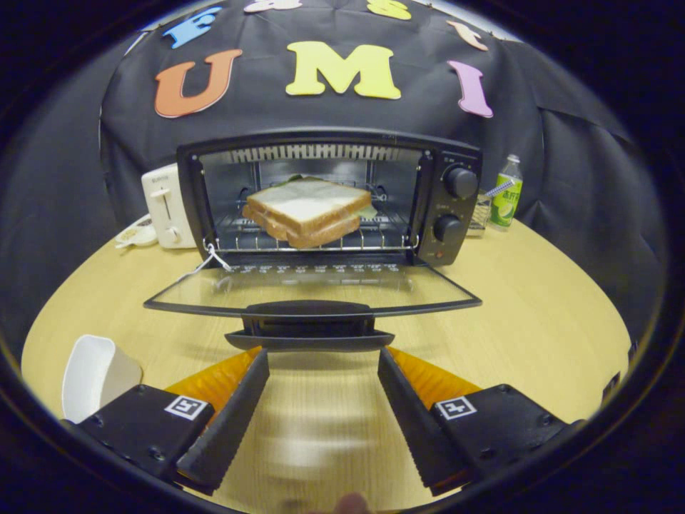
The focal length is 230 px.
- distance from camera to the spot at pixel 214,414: 6.1cm
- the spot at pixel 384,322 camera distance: 22.1cm
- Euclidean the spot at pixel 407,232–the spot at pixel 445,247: 5.4cm
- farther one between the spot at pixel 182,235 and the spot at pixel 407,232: the spot at pixel 182,235
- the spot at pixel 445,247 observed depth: 27.2cm
